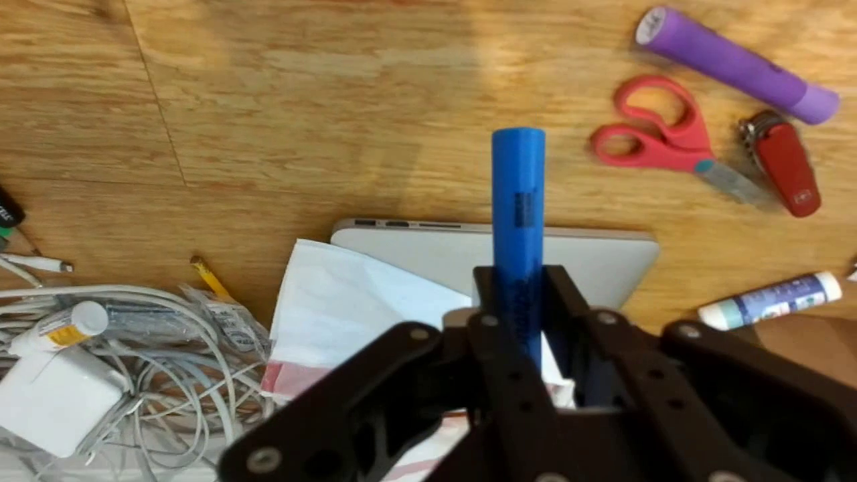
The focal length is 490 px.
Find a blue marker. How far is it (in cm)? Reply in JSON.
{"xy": [518, 188], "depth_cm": 15.7}
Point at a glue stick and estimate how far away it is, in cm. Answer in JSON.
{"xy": [774, 301], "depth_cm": 37.7}
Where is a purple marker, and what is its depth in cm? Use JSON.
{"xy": [736, 63], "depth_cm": 22.4}
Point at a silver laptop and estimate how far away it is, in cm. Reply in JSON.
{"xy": [595, 257], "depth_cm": 32.6}
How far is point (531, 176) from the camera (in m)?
0.156
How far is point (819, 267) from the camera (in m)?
0.373
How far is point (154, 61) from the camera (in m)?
0.226
